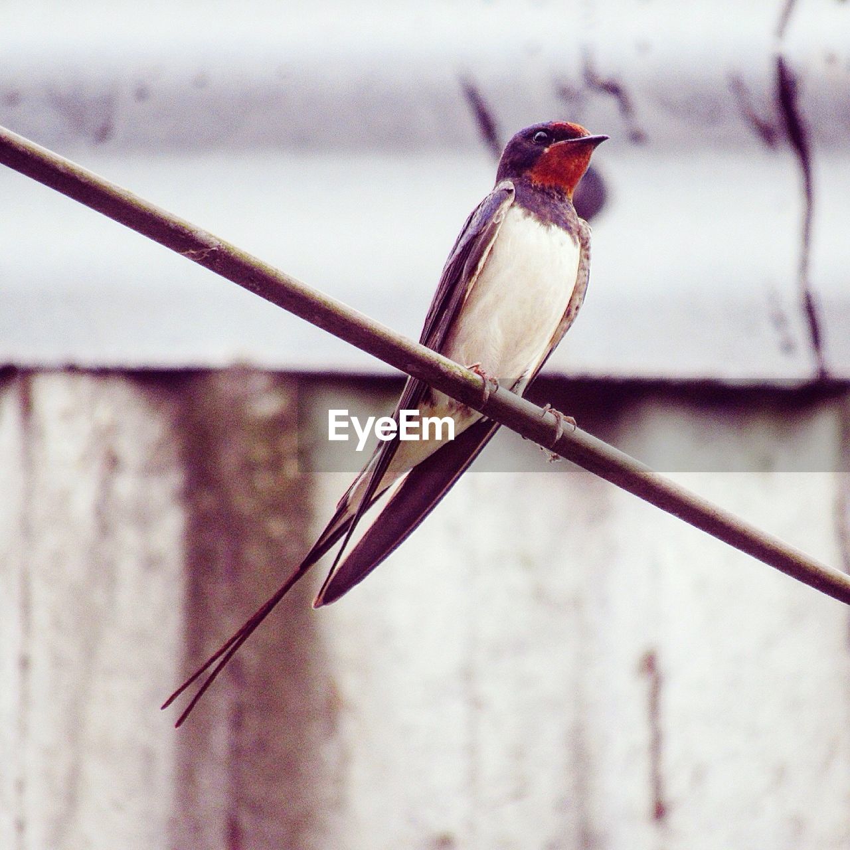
Of the barn swallow and the point at x=465, y=89, nearest the camera position is the barn swallow.
From the viewpoint of this photo, the point at x=770, y=550 is 26.5 centimeters away.
As the crow flies, the point at x=465, y=89 to the barn swallow at x=477, y=330 is 11.8 centimeters.
Taking depth into account, the point at x=288, y=405 and the point at x=637, y=257 are 11.3 centimeters apart.
From where the picture was taken, the point at x=637, y=257 is about 44.2 centimeters away.
Along the camera's viewing axis, the point at x=288, y=405 is 43.4 centimeters out.
